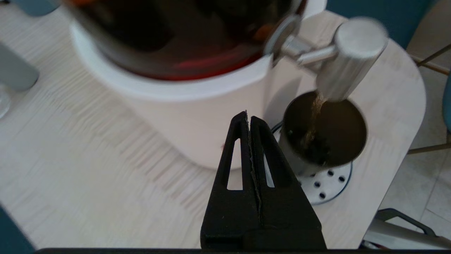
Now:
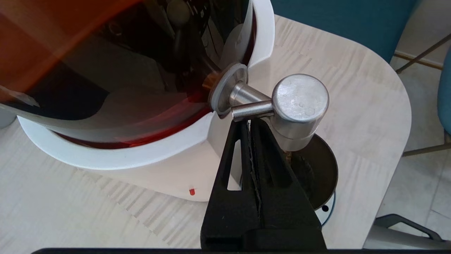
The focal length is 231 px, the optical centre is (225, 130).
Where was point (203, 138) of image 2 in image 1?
[262, 76]
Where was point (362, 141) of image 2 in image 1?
[377, 124]
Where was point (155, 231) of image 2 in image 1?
[173, 196]
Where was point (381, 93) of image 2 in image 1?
[397, 80]
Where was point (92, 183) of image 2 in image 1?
[111, 148]
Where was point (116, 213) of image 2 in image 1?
[135, 177]
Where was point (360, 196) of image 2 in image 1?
[373, 174]
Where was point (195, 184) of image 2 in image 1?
hidden
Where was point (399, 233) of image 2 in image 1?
[396, 227]
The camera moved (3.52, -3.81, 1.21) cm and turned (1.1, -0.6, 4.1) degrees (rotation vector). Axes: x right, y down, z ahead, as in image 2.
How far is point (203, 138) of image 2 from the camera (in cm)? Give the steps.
Match in image 1: (262, 76)
Lens distortion: small
With the camera's turn undone = (262, 76) rotated by (-1.1, 0.6, -4.1) degrees = (261, 78)
Disparity in y = 78 - 138 = -60 px
Pixels from centre = 78 - 130 = -52 px
Depth = (focal length * move down - pixels from centre * move ahead) / disparity = (231 * (-3.81) - (-52) * 1.21) / (-60) = (-880.11 - (-62.92)) / (-60) = -817.19 / (-60) = 13.6 cm
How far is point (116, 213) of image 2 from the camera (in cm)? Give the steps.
Match in image 1: (135, 177)
Lens distortion: small
With the camera's turn undone = (135, 177) rotated by (-1.1, 0.6, -4.1) degrees = (141, 188)
Disparity in x = 141 - 116 = 25 px
Pixels from centre = 141 - 225 = -84 px
Depth = (focal length * move right - pixels from centre * move ahead) / disparity = (231 * 3.52 - (-84) * 1.21) / 25 = (813.12 - (-101.64)) / 25 = 914.76 / 25 = 36.6 cm
